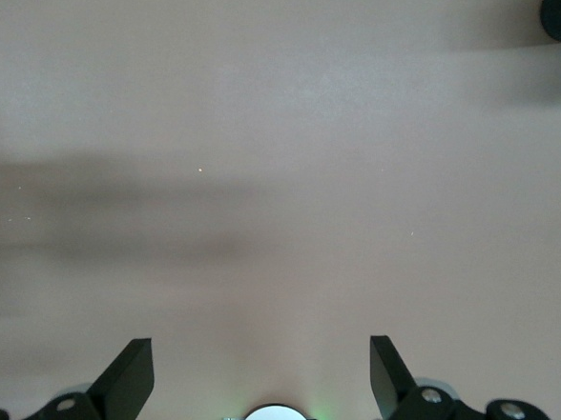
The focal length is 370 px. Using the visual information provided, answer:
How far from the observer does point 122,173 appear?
639 millimetres

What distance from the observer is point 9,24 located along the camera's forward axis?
0.589m

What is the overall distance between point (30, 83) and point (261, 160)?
15.78 inches

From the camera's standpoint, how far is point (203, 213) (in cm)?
65.3

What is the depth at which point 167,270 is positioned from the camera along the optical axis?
677 mm

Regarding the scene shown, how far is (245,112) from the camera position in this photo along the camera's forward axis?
0.614 m

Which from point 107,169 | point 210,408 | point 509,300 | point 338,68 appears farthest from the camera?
point 210,408

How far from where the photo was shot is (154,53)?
596mm

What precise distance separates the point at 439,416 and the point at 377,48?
59.9 centimetres

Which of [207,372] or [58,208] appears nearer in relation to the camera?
[58,208]

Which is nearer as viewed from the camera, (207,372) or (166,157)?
(166,157)

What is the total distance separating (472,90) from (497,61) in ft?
0.191

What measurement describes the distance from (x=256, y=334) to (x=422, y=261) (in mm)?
339

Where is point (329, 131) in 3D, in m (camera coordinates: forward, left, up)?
(0.620, -0.083, 0.132)

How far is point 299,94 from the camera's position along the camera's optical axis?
1.992ft

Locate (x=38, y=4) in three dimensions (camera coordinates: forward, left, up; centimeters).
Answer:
(58.2, 38.1, 32.5)

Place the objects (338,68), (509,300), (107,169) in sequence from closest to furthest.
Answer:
1. (338,68)
2. (107,169)
3. (509,300)

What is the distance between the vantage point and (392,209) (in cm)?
64.7

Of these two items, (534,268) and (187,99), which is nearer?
(187,99)

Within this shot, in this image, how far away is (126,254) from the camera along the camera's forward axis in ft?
2.201

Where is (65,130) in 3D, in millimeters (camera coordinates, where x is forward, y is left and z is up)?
(624, 363, 135)

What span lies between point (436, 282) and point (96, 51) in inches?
27.89

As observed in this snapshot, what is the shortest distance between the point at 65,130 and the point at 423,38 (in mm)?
611
